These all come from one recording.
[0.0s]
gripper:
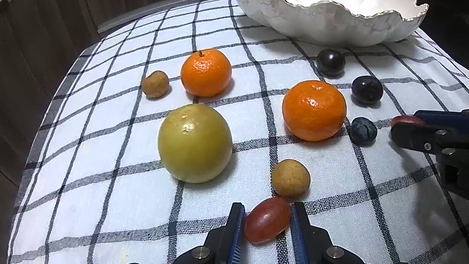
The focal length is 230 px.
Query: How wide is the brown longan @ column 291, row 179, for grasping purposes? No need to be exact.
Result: 2 centimeters
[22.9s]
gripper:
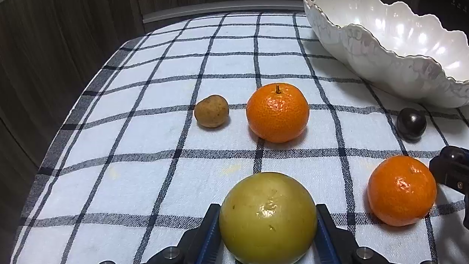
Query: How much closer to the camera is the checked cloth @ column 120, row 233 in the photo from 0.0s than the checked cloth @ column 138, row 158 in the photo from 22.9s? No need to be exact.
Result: 4 centimeters
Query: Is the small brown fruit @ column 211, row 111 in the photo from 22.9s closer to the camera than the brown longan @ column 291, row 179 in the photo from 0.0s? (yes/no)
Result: no
